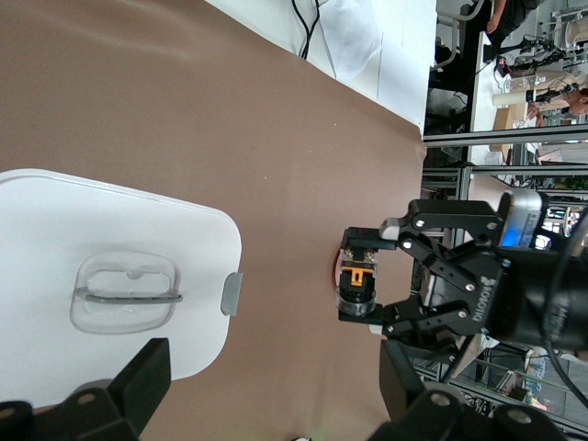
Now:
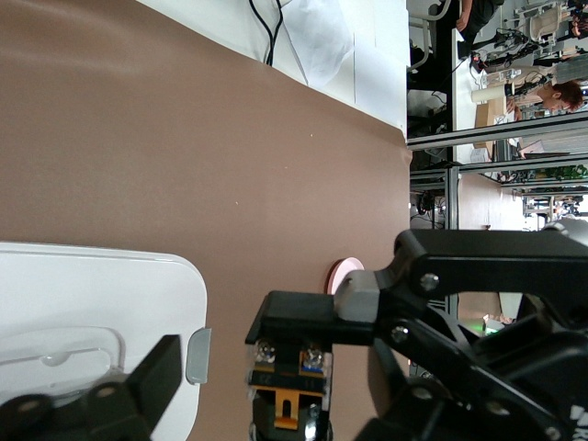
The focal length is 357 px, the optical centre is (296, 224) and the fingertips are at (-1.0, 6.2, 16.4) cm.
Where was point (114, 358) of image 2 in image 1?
[171, 282]
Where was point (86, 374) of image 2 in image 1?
[153, 289]
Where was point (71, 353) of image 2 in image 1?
[144, 272]
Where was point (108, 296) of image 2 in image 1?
[171, 234]
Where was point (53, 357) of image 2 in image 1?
[133, 273]
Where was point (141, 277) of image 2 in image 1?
[195, 223]
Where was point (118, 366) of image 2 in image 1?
[174, 289]
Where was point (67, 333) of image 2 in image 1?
[142, 257]
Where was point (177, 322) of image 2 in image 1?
[218, 264]
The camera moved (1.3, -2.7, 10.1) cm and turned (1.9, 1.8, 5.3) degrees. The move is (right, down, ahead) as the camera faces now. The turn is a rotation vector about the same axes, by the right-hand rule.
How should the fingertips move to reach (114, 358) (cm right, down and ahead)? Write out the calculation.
Same point in image 1: (171, 282)
Lens distortion: small
With the camera's turn undone = (171, 282) rotated by (-1.9, -1.8, -5.3) degrees = (164, 307)
Disparity in y = 307 − 358 = -51 px
Pixels from centre = 307 − 224 = 83 px
Depth = (focal length × move down − pixels from centre × move ahead) / disparity = (357 × (-2.7) − 83 × 10.1) / (-51) = (-963.9 − 838.3) / (-51) = -1802.2 / (-51) = 35.3 cm
Right of the camera ≈ -18.2 cm
Down from the camera ≈ 13.4 cm
Offset = (right, down, depth) − fingertips = (-18.2, 13.4, 35.3) − (-1.0, 6.2, 16.4) = (-17.2, 7.2, 18.9) cm
Between the fingers? no
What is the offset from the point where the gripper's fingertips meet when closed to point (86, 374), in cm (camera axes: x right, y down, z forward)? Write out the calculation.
Same point in image 1: (153, 289)
Lens distortion: small
With the camera's turn undone = (153, 289) rotated by (-1.9, -1.8, -5.3) degrees = (146, 316)
Disparity in x = 146 − 86 = 60 px
Pixels from centre = 146 − 296 = -150 px
Depth = (focal length × move right − pixels from centre × move ahead) / disparity = (357 × 1.3 − (-150) × 10.1) / 60 = (464.1 − (-1515)) / 60 = 1979.1 / 60 = 33.0 cm
Right of the camera ≈ -19.6 cm
Down from the camera ≈ 14.0 cm
Offset = (right, down, depth) − fingertips = (-19.6, 14.0, 33.0) − (-1.0, 6.2, 16.4) = (-18.6, 7.8, 16.6) cm
Between the fingers? no
